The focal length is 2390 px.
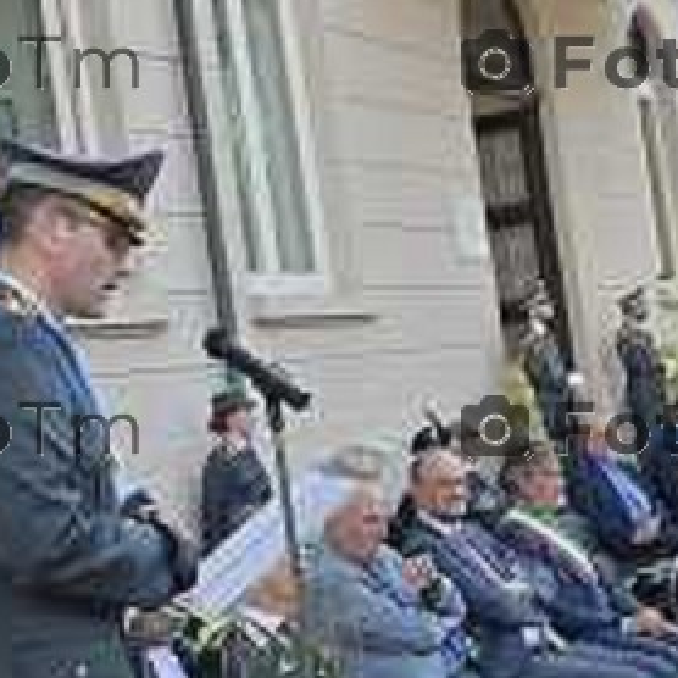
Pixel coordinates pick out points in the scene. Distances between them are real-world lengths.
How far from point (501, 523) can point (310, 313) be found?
204 centimetres

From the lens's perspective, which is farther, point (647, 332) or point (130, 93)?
point (647, 332)

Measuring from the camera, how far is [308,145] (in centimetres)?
1017

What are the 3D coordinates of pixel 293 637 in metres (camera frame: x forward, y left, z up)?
(5.69, 0.11, -0.71)

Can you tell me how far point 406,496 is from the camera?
740 cm

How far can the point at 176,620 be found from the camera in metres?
4.22

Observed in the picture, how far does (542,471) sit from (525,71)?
20.5 ft

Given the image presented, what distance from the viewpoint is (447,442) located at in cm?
833

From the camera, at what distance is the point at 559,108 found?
14290mm

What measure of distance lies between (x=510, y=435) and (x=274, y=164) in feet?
4.95

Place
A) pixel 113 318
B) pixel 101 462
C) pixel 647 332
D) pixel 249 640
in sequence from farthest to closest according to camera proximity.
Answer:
pixel 647 332 → pixel 113 318 → pixel 249 640 → pixel 101 462

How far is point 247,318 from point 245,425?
688 mm

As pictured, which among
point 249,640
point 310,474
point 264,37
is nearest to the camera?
point 249,640

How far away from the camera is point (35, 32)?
8.65 meters

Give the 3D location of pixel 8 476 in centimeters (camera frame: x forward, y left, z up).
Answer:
(355, 49, -20)

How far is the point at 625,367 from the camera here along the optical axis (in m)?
13.2

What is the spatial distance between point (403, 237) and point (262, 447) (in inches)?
81.5

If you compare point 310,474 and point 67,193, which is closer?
point 67,193

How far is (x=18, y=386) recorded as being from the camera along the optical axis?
11.8 ft

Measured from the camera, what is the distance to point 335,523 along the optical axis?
616 centimetres

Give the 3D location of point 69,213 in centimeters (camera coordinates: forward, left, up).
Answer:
(378, 43, 20)

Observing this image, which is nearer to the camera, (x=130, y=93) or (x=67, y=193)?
(x=67, y=193)

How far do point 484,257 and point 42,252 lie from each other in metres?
7.76
